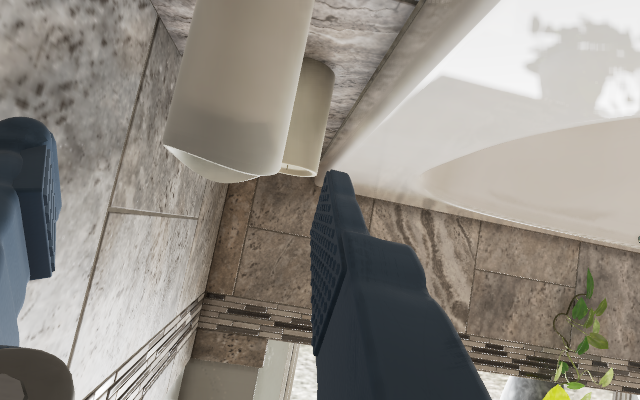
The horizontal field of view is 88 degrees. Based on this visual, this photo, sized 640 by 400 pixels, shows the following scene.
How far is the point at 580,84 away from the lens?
22.1 centimetres

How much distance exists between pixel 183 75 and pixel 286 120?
0.065m

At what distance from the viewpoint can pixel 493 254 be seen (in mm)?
986

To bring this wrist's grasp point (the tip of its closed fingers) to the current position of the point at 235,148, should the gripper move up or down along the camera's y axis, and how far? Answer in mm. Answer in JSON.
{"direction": "up", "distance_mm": 29}

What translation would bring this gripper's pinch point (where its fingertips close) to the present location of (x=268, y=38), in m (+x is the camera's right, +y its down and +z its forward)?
(-0.029, -0.095, 0.049)

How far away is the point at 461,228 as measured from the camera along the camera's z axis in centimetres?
98.0

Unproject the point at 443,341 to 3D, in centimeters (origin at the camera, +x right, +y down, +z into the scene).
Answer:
(2.3, 2.6, 6.1)

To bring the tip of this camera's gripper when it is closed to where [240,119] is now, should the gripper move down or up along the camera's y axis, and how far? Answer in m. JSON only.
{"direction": "up", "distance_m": 0.046}

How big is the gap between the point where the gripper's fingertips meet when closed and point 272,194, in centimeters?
78.2

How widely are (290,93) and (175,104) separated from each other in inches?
2.73

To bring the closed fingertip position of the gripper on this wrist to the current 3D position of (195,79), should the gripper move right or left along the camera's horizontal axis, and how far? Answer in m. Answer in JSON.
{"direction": "left", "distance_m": 0.069}

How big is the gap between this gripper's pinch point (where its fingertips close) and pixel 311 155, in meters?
0.208

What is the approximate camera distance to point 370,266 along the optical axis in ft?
0.253

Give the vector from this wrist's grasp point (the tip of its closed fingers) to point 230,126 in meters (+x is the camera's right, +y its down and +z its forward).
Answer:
(-0.048, -0.042, 0.039)

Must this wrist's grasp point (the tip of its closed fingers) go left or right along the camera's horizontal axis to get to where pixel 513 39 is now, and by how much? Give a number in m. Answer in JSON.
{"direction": "right", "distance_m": 0.113}

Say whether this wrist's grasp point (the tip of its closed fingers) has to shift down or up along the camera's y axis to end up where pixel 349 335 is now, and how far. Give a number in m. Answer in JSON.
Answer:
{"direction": "down", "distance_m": 0.026}

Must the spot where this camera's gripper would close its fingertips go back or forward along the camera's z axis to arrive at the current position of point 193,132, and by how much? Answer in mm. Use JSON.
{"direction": "forward", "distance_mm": 38}

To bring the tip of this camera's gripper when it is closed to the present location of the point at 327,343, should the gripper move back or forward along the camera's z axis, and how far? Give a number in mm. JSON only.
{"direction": "back", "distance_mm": 62}

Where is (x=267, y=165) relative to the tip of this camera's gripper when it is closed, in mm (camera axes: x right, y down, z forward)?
(-30, -22, 55)

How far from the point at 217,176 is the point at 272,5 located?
12.1 cm
